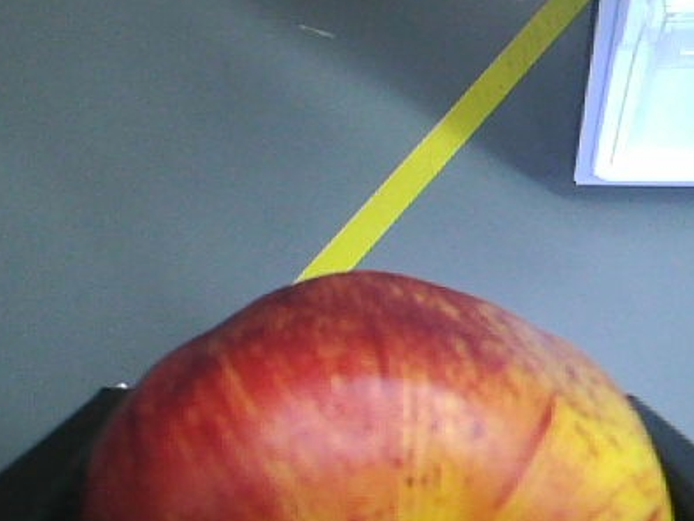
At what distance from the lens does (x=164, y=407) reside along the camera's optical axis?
0.308ft

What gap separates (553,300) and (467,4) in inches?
21.70

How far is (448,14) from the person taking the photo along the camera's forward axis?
143.9cm

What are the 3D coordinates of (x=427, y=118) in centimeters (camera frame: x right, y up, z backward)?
(12.6, 22.3, -135.6)

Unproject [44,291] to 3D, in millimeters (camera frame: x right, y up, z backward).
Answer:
(-452, -46, -1333)

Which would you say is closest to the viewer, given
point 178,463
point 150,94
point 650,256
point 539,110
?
point 178,463

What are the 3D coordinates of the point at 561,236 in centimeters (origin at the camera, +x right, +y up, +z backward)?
(30.5, 3.4, -123.2)

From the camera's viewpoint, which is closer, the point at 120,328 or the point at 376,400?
the point at 376,400

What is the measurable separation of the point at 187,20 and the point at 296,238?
1.622 ft

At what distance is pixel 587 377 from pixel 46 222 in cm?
137.8

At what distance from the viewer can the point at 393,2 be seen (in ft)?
4.821

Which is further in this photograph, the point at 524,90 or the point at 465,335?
the point at 524,90

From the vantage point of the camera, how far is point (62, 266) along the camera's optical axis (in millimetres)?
1347

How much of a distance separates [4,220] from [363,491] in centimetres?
142.5

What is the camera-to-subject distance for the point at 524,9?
1.419 m

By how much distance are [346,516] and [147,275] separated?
126.5 centimetres

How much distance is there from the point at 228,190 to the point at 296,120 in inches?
6.35

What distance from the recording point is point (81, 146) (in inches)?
56.77

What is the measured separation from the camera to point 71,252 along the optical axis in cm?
135.5

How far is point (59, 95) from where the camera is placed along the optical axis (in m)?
1.499

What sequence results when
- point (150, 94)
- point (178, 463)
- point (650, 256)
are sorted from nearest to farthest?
point (178, 463)
point (650, 256)
point (150, 94)

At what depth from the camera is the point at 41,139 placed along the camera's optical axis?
1463mm

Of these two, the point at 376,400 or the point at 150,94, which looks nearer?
the point at 376,400
